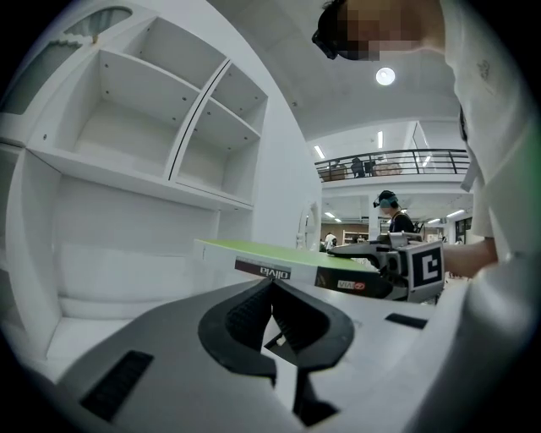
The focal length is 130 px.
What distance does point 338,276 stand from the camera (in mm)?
113

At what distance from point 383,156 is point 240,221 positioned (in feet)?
17.02

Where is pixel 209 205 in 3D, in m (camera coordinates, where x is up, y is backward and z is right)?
(0.040, -0.486, -0.249)

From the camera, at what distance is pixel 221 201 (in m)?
0.38

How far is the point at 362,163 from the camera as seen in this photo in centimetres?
347.8

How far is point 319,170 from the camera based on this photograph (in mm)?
4119

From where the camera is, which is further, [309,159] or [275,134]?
[309,159]

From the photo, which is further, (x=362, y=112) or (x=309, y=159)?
(x=362, y=112)

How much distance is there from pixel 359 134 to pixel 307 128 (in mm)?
2031

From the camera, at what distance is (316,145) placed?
4.76 m

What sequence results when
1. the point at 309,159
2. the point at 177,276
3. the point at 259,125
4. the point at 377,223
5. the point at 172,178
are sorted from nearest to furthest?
1. the point at 172,178
2. the point at 177,276
3. the point at 259,125
4. the point at 309,159
5. the point at 377,223

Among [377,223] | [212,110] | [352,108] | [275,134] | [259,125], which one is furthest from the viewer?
[352,108]

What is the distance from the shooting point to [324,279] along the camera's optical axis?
0.384 ft

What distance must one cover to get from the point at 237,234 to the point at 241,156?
1.173 feet

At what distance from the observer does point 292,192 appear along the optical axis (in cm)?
122.2

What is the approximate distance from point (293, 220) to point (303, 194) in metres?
0.39

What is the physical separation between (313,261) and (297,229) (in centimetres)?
119.2

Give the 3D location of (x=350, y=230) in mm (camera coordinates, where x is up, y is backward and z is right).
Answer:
(-663, -5220, 3603)

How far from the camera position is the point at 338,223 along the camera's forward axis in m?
5.65

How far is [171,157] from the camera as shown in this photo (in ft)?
0.82

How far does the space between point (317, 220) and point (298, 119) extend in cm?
434.0

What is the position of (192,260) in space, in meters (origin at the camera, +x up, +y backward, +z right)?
(-0.203, -0.515, -0.359)
